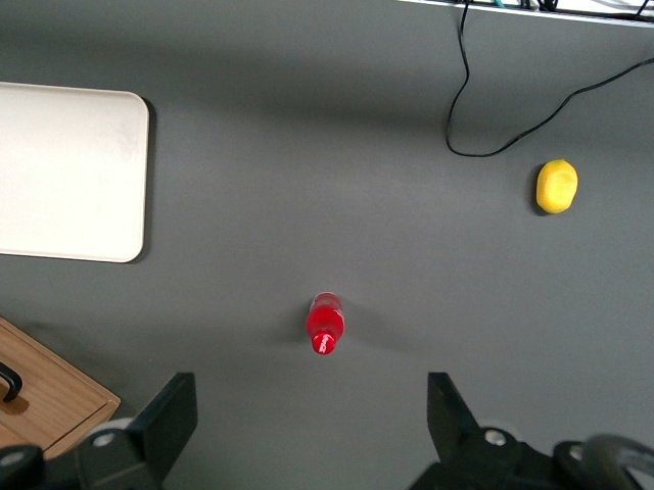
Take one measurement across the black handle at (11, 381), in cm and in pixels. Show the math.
Real span ≈ 4.0 cm
Edges: (10, 369), (13, 399)
Apparent span = sqrt((13 - 10)^2 + (399 - 369)^2) = 30 px
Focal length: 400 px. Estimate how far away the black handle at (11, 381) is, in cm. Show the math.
Distance = focal length * real span / apparent span = 400 * 4.0 / 30 = 53.3 cm
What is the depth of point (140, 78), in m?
0.615
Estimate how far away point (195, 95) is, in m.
0.617
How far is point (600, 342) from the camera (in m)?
0.651
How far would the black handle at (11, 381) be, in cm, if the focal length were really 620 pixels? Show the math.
Distance = focal length * real span / apparent span = 620 * 4.0 / 30 = 82.7 cm
